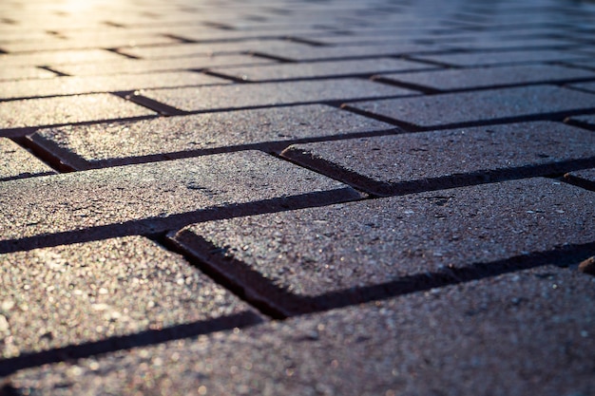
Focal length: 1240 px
Operator: Can u tell how long the paving stone at pixel x=197, y=133 is
I need it in inches. Format: JSON
Robot: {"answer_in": 7.5}
